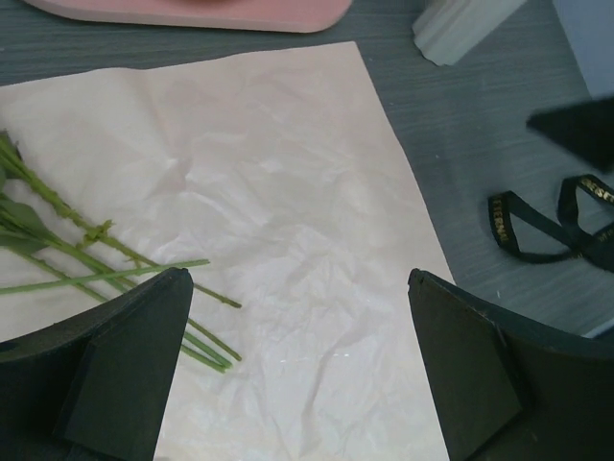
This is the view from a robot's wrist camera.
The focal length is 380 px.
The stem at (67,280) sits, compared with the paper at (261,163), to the left in the photo.
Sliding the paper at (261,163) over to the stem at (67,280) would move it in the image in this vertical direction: down.
